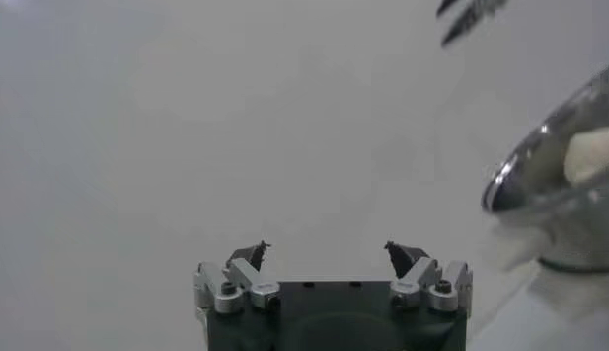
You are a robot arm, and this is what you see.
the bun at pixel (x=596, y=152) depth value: 34.2 centimetres
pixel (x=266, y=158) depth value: 69.0 centimetres
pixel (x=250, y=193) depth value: 68.6 centimetres
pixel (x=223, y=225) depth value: 68.4 centimetres
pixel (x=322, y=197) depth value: 67.0 centimetres
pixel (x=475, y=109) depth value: 65.4 centimetres
